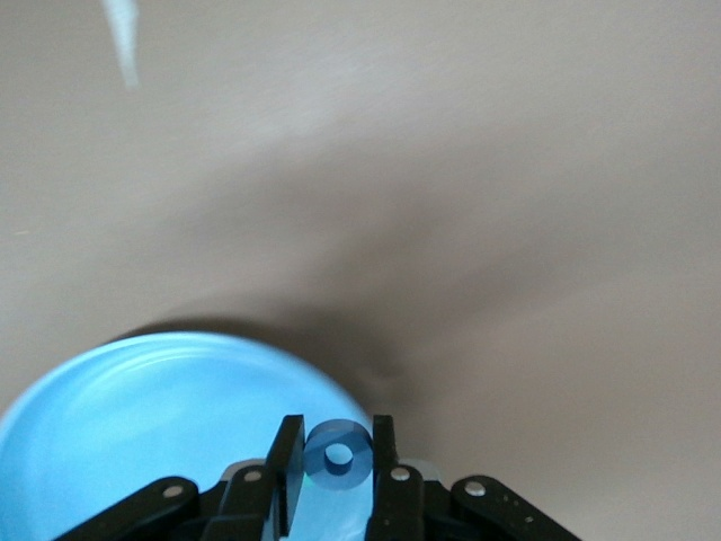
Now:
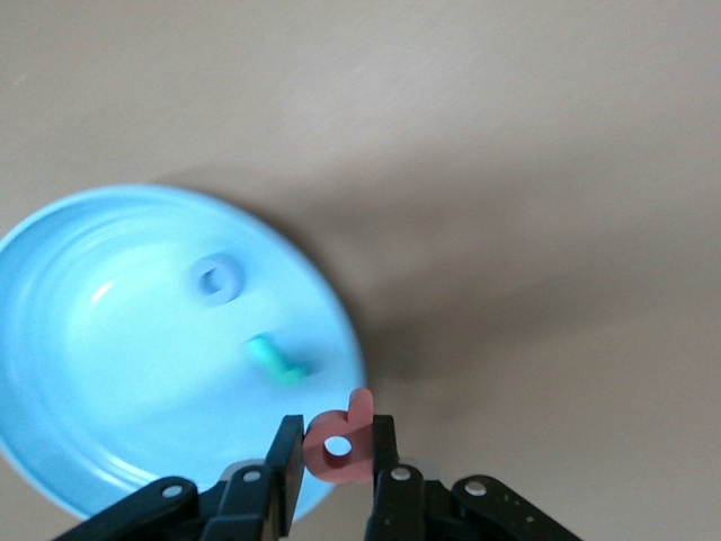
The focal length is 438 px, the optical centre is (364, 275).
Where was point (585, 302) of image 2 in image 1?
[575, 371]
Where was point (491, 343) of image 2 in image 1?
[498, 416]
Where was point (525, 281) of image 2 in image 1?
[523, 359]
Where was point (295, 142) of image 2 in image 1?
[308, 264]
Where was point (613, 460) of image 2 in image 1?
[610, 499]
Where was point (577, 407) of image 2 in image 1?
[576, 459]
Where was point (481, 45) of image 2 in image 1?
[469, 167]
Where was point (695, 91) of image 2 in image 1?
[647, 191]
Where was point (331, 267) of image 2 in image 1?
[350, 370]
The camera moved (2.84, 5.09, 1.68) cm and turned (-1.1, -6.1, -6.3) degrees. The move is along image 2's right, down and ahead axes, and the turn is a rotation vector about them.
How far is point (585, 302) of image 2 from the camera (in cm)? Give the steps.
Match in image 1: (575, 371)
Lens distortion: small
Corrected for the turn = (575, 371) rotated by (1.1, 6.1, 6.3) degrees = (622, 394)
Shift in y = 394 - 302 = 92 px
Pixels from centre = 394 - 275 = 119 px
Depth = (focal length · move down - pixels from centre · move ahead) / shift = (438 · 5.09 - 119 · 1.68) / 92 = (2229.42 - 199.92) / 92 = 2029.5 / 92 = 22.1 cm
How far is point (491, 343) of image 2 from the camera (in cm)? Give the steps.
Match in image 1: (498, 416)
Lens distortion: small
Corrected for the turn = (498, 416) rotated by (1.1, 6.1, 6.3) degrees = (533, 429)
Shift in y = 429 - 343 = 86 px
Pixels from centre = 429 - 275 = 154 px
Depth = (focal length · move down - pixels from centre · move ahead) / shift = (438 · 5.09 - 154 · 1.68) / 86 = (2229.42 - 258.72) / 86 = 1970.7 / 86 = 22.9 cm
